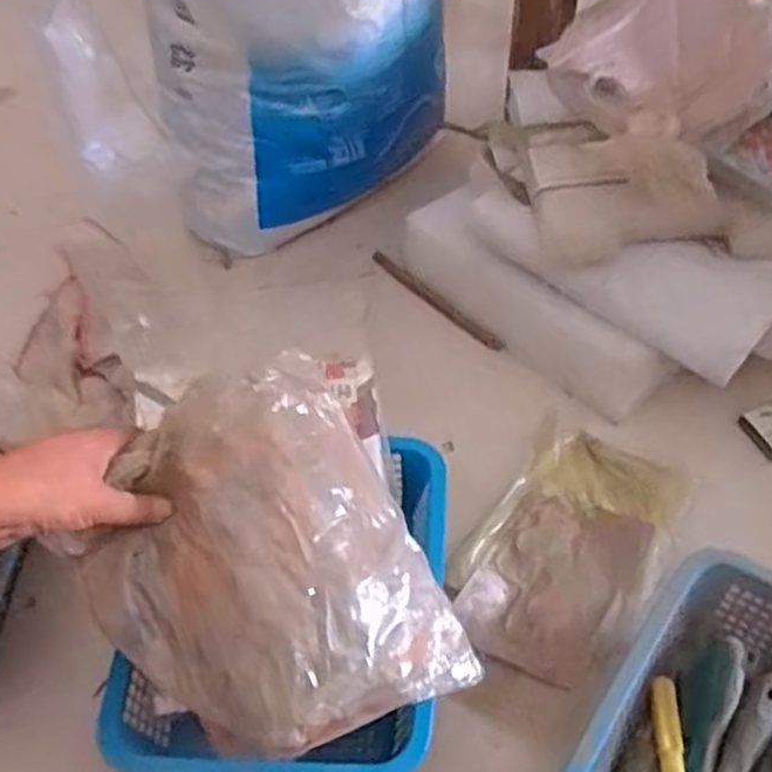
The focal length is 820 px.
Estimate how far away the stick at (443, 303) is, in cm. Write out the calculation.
Edge pixels: (373, 254), (501, 351)
Physical size ≈ 17.1 cm
Size in the image = √((501 - 373)² + (351 - 254)²) = 161 px
Depth = focal length · physical size / size in the image = 820 · 17.1 / 161 = 87.1 cm
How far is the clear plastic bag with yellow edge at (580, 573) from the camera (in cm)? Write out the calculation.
Edge pixels: (606, 442), (511, 667)
Physical size ≈ 20.5 cm
Size in the image = √((606 - 511)² + (667 - 442)²) = 244 px
Depth = focal length · physical size / size in the image = 820 · 20.5 / 244 = 68.9 cm
